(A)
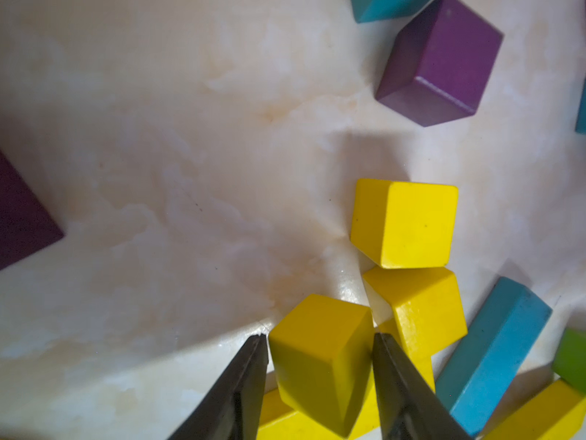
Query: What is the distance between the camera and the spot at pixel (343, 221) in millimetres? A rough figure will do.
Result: 114
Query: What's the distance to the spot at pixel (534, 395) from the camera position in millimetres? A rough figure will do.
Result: 158
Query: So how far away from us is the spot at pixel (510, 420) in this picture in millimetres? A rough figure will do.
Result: 138
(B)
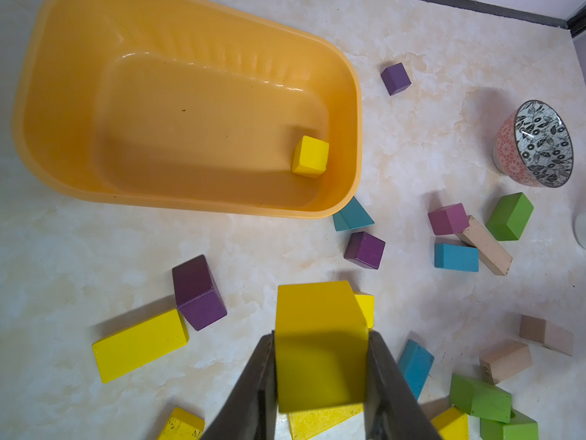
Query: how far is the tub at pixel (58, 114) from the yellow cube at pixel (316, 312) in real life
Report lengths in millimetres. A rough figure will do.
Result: 233
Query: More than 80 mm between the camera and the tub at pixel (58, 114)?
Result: yes
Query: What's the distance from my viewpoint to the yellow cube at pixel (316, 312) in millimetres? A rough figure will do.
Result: 89
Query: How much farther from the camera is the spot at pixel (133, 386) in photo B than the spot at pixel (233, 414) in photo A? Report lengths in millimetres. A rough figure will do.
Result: 154
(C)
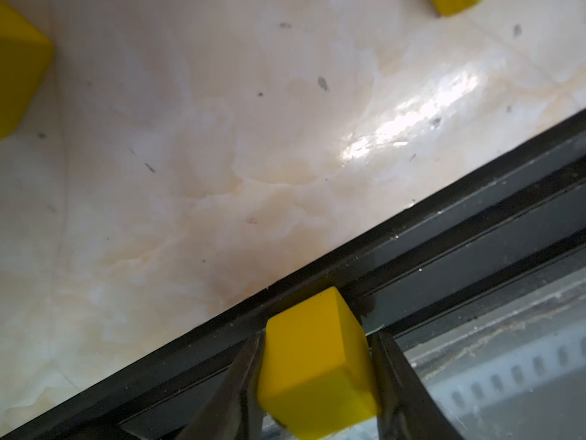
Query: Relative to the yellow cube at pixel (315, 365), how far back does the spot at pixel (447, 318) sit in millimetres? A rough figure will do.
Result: 28
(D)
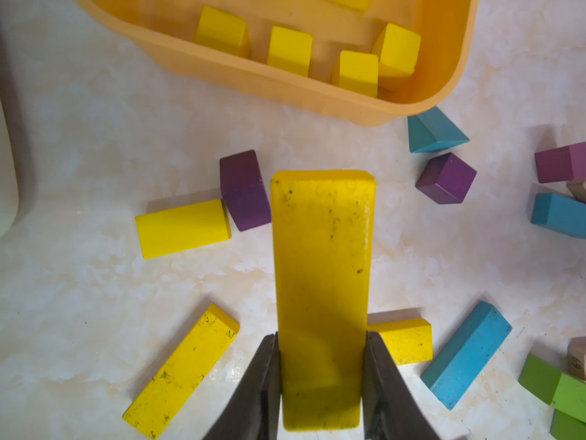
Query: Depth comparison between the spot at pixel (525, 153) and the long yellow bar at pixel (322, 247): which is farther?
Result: spot at pixel (525, 153)
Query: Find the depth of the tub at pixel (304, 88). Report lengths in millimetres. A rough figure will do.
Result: 143
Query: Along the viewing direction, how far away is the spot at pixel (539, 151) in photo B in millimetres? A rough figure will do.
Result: 344
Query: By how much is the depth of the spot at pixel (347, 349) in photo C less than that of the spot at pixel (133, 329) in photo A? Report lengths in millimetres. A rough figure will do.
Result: 32
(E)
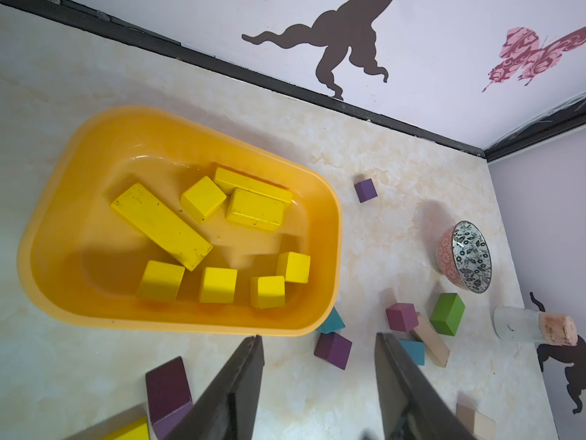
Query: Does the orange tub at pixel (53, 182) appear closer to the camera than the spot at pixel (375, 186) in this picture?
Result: yes
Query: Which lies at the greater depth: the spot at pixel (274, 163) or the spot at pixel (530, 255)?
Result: spot at pixel (530, 255)
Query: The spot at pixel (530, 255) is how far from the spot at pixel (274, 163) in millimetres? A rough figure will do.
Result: 768
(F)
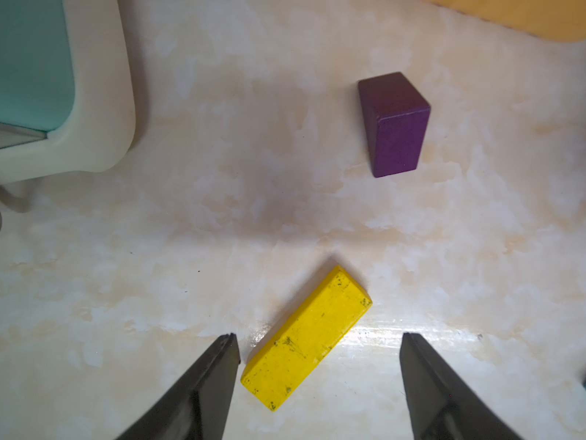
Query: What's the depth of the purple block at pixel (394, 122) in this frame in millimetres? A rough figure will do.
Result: 123
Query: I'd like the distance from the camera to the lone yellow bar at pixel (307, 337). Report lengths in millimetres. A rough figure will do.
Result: 152
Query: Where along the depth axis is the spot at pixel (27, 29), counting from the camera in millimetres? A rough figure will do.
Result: 103
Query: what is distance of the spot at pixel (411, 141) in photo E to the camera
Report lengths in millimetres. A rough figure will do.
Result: 504
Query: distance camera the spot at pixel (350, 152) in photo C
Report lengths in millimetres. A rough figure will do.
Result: 74
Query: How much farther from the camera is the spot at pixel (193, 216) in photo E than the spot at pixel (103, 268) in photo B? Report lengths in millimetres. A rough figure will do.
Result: 43
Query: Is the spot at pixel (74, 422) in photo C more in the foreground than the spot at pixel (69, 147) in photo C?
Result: no
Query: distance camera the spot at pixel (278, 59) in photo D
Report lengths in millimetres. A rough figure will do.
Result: 173
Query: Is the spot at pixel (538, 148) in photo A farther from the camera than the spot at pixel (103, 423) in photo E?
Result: no
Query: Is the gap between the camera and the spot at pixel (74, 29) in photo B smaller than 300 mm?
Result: yes
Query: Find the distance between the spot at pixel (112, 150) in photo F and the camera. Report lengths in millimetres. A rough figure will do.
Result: 140
